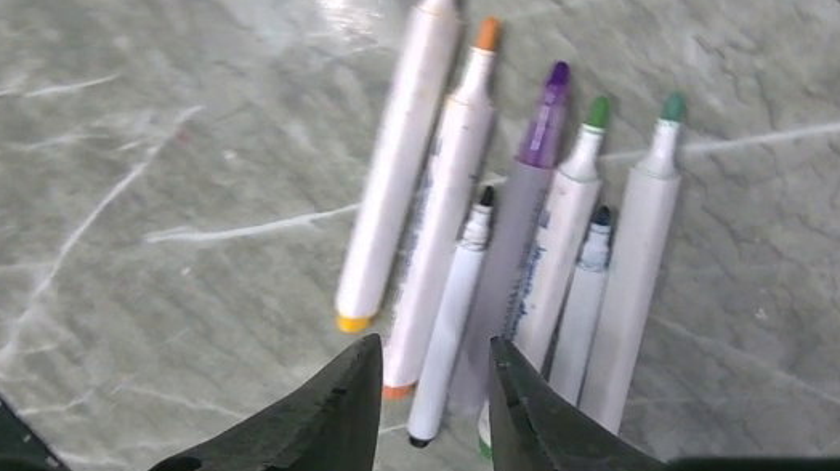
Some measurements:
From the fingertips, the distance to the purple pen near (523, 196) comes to 1.8 inches.
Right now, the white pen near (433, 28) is 3.1 inches from the gripper tips.
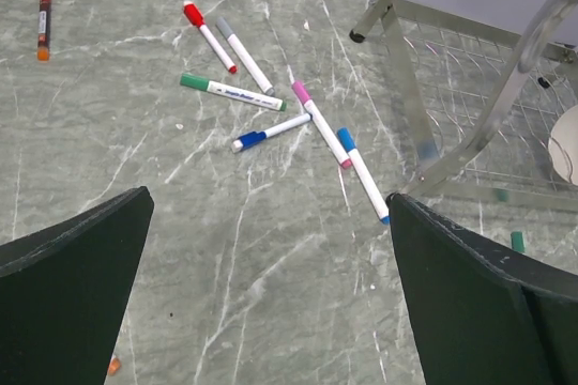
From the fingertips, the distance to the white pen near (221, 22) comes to 16.3 inches.
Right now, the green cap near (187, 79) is 13.4 inches from the gripper tips.
